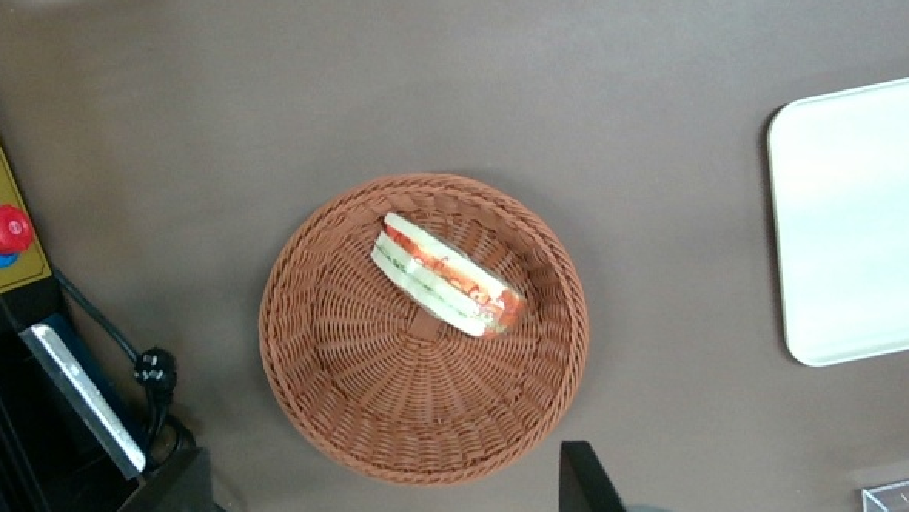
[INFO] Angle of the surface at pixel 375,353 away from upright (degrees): 88
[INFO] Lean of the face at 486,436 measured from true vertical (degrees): 39
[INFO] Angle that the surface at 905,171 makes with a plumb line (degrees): 90
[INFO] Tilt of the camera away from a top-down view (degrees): 12
